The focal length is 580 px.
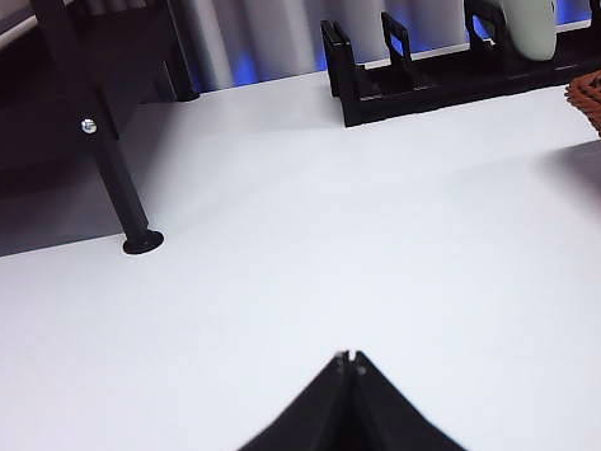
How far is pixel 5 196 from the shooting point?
1.825 feet

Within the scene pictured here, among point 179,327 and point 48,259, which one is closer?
point 179,327

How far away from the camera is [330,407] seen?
3.89 inches

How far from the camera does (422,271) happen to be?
339 mm

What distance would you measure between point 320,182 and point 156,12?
0.295 m

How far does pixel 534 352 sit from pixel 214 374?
160mm

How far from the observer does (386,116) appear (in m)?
0.567

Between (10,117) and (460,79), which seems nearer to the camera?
(10,117)

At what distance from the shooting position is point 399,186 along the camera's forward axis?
439 mm

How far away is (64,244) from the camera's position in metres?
0.455

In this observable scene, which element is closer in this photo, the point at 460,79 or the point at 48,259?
the point at 48,259

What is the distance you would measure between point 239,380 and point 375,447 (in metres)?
0.214

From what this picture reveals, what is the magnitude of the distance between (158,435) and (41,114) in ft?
0.687

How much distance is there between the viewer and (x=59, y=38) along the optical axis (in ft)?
1.153

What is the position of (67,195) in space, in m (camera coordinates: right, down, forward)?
(-0.205, -0.026, 0.536)

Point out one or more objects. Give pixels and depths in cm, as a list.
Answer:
- smooth white tabletop (314,254): 37.9 cm
- black slotted rack (442,70): 59.8 cm

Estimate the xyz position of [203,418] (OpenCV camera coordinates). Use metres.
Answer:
(-0.045, 0.091, 0.274)

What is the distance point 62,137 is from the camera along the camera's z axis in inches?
14.81
